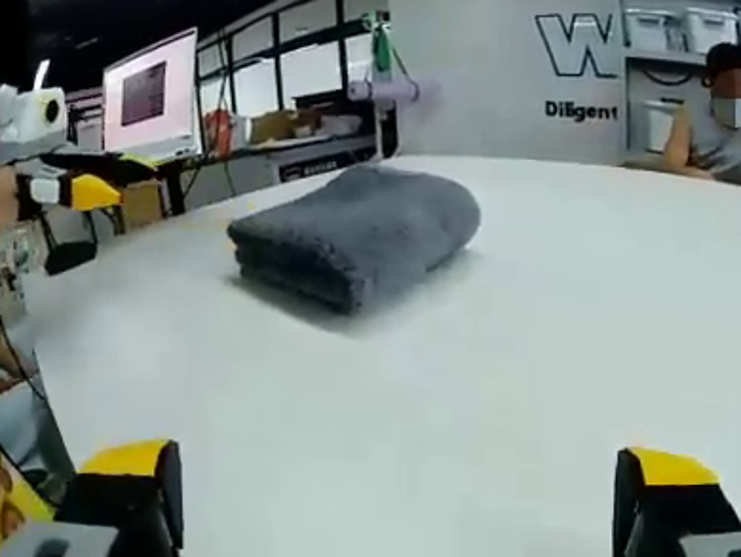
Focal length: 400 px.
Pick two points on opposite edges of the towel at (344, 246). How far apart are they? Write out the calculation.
Actual size: about 23.5 cm
Edge pixels: (260, 284), (468, 191)
Size in pixels = sqrt((468 - 260)^2 + (284 - 191)^2) = 228 px
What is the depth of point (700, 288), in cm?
29.7
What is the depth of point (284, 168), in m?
2.34
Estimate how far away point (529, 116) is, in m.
2.46
